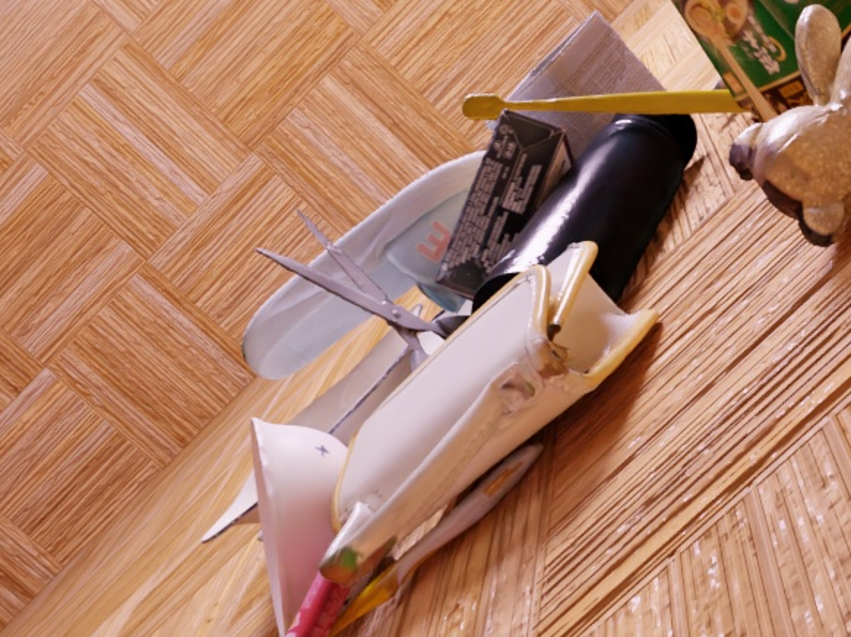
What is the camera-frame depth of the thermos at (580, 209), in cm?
80.7
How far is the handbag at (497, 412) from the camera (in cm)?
62.0
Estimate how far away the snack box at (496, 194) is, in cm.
84.7
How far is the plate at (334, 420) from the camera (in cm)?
82.8
